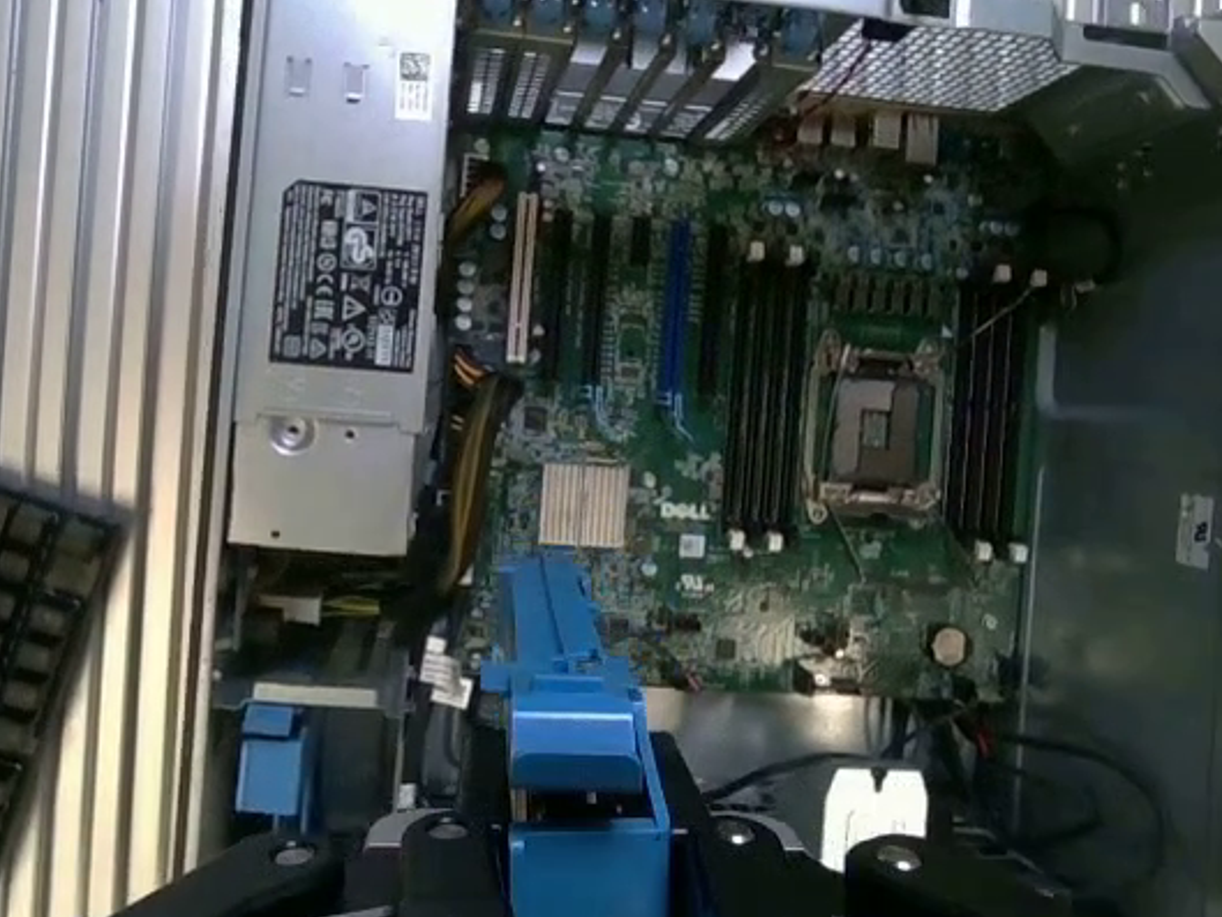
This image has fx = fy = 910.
How wide do my fingers need to spread to hold the black label at (x=347, y=292)?
[1] 3 centimeters
[2] 5 centimeters
2

